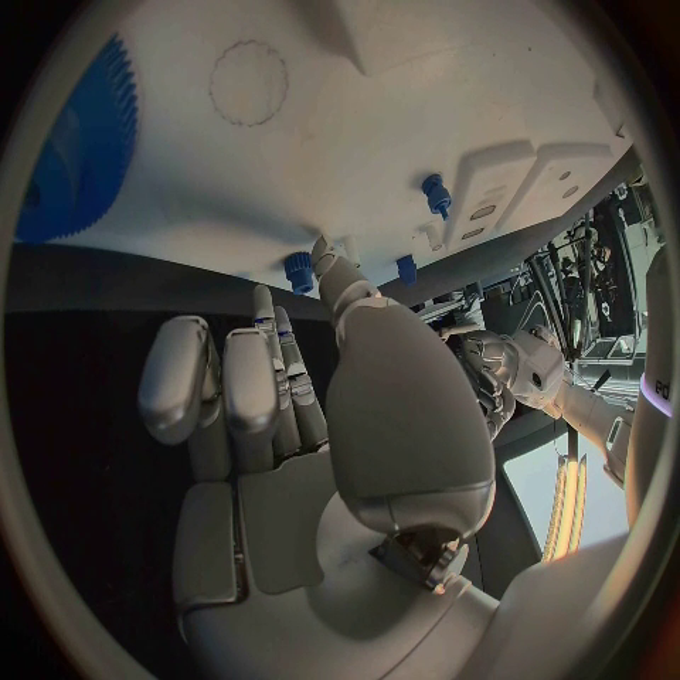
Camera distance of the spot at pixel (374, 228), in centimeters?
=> 13
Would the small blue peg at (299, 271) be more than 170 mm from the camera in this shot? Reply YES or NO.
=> NO
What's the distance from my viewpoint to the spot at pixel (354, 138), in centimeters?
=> 6
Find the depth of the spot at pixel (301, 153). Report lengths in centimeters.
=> 6
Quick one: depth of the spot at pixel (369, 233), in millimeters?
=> 136
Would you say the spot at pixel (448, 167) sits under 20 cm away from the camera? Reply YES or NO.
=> YES
